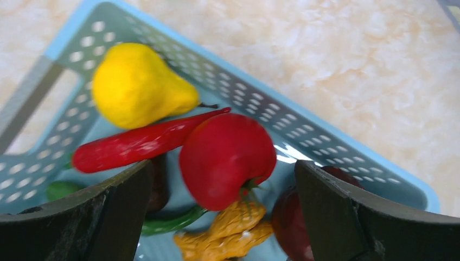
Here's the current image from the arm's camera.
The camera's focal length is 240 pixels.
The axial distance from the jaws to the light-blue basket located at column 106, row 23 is 10.7 cm.
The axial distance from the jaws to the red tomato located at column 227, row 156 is 1.3 cm.
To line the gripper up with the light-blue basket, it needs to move 9.5 cm to the left.
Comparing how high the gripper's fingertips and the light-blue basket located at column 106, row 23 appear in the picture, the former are lower.
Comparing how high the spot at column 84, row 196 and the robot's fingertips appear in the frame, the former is lower.
